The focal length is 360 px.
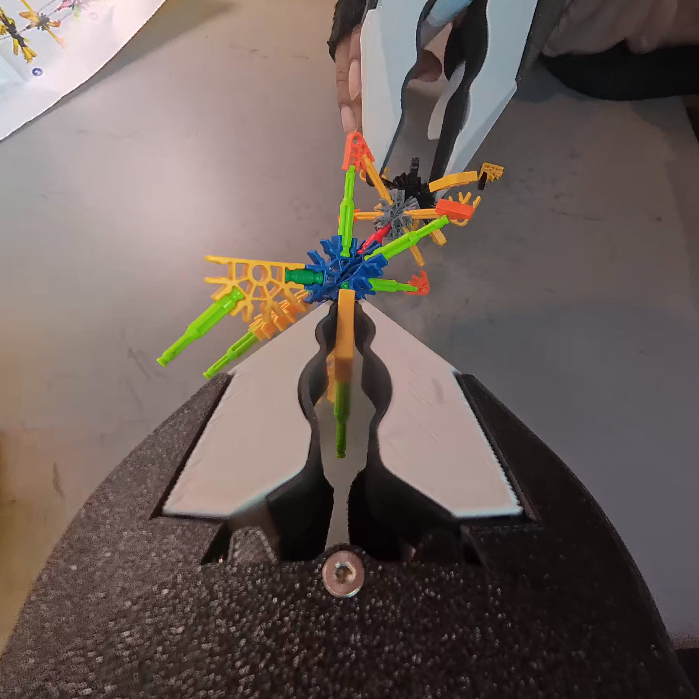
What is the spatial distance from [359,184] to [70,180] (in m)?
0.181

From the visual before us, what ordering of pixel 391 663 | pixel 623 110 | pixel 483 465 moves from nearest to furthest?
pixel 391 663, pixel 483 465, pixel 623 110

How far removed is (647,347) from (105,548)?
24.7 cm

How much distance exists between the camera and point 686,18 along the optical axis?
258 mm

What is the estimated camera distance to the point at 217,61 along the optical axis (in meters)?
0.285

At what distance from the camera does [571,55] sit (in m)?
0.289

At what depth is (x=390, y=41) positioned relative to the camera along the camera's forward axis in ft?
0.488

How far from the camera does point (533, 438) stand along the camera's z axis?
3.10 inches

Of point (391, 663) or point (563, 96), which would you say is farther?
point (563, 96)

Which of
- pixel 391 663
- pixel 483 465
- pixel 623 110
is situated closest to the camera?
pixel 391 663

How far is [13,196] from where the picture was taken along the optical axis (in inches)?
8.56

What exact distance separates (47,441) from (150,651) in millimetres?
159

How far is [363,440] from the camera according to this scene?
0.169 meters

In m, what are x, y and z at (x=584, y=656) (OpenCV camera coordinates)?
(0.029, 0.038, 0.045)

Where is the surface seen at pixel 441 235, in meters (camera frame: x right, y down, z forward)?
(0.043, -0.054, 0.169)

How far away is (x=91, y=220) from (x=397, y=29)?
7.60 inches

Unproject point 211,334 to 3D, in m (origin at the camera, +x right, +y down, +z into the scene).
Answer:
(-0.071, -0.008, 0.187)

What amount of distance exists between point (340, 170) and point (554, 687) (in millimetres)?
257

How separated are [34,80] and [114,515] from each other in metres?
0.348

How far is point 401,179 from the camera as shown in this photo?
0.544 feet

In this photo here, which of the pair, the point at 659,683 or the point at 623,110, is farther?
the point at 623,110

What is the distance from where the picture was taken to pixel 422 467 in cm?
7.2
